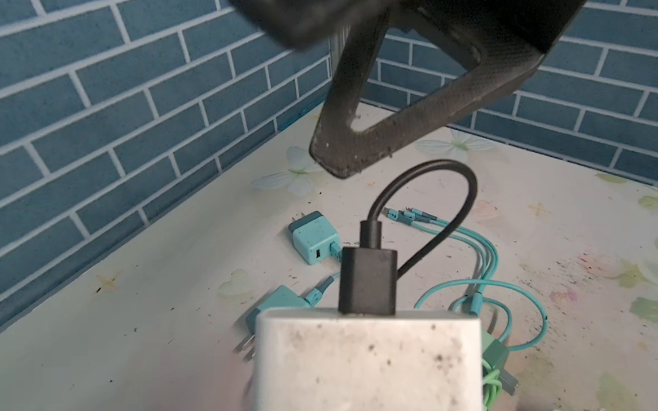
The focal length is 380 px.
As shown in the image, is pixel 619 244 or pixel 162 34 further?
pixel 162 34

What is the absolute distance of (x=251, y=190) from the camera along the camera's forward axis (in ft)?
1.688

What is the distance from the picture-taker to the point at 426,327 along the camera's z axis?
0.244ft

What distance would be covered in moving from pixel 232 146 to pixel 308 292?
288mm

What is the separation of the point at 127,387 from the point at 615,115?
25.58 inches

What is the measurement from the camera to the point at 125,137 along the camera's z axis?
1.494ft

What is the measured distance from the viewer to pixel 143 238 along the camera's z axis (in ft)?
1.529

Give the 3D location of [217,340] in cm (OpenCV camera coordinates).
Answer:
(-10.0, 11.6, 35.7)

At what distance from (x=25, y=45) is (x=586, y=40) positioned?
2.025 ft

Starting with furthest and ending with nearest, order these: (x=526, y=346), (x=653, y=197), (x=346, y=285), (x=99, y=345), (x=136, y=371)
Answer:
(x=653, y=197) → (x=99, y=345) → (x=136, y=371) → (x=526, y=346) → (x=346, y=285)

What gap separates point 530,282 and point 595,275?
0.231 feet

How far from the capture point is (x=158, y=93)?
1.538 ft

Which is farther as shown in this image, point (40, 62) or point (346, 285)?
point (40, 62)

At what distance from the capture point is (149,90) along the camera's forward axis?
0.458 m

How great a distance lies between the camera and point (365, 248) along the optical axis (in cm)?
10.1

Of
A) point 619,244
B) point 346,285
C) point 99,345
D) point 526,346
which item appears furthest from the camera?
point 619,244

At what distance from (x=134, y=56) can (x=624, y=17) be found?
0.574 meters

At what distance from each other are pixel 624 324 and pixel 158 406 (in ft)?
1.359

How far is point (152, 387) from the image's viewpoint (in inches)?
13.08

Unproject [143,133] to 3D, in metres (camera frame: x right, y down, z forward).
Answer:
(-0.215, -0.078, 0.469)

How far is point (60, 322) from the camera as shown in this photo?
15.31 inches

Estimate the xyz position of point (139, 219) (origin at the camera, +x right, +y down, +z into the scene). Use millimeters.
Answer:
(-235, 17, 503)

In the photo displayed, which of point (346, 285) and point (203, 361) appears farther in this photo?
point (203, 361)
